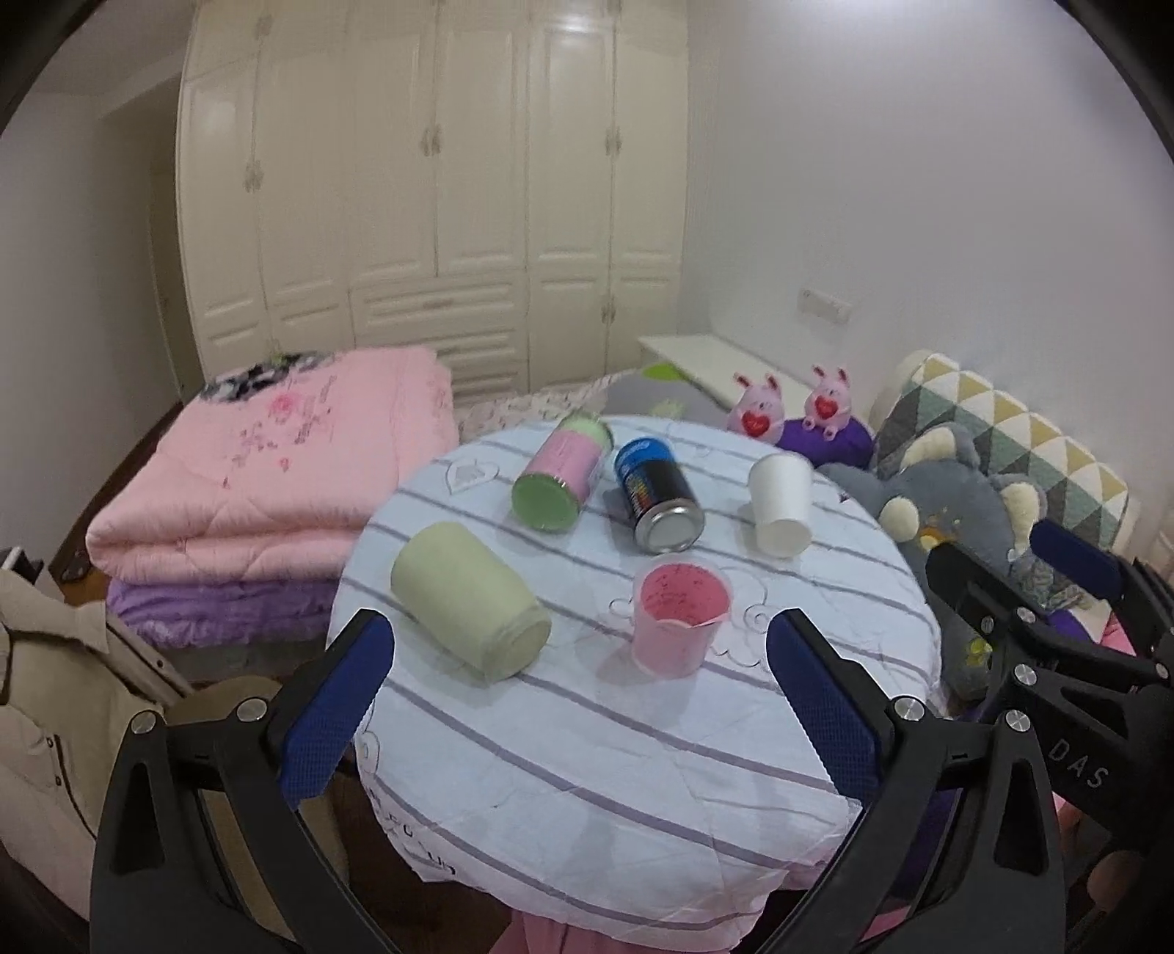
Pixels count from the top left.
Prompt: A vertical partition drawn in the image halfway between the pale green cup located at (469, 609) and the blue-black can located at (656, 500) splits the picture in two. Which part holds the pale green cup located at (469, 609): right or left?
Response: left

Prompt: Asked to hand over the left-hand one of the two as seen in the picture, which would you give, the pale green cup located at (469, 609) or the white paper cup located at (781, 503)?
Response: the pale green cup

Prompt: Should a planner that only sees the right half of the picture be able to grasp the white paper cup located at (781, 503)?
Response: yes

